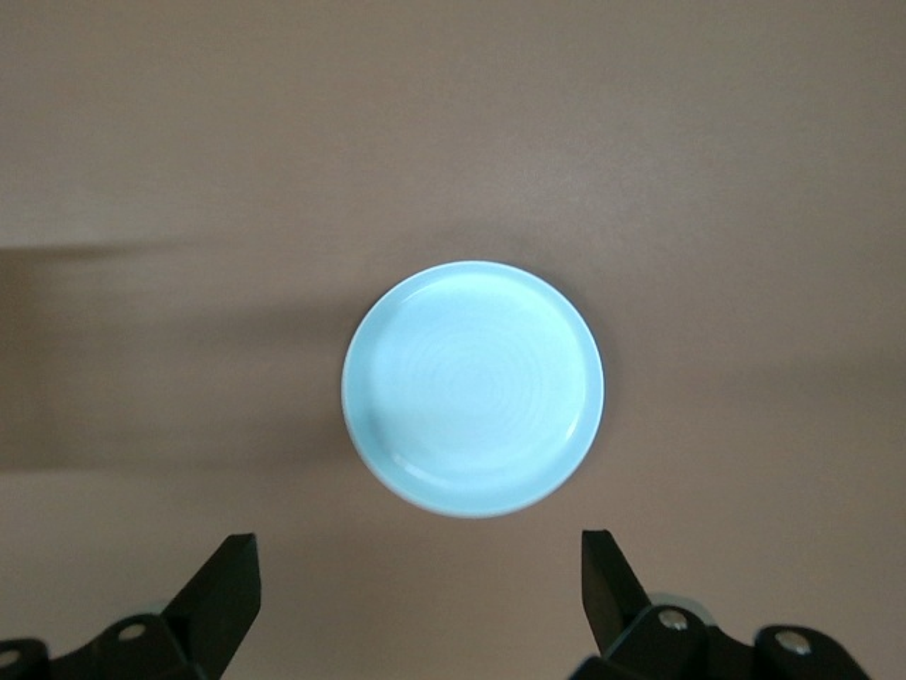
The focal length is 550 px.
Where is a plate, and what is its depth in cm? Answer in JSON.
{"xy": [473, 374], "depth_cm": 39.8}
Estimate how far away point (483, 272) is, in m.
0.383
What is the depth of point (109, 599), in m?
0.440
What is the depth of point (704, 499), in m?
0.407
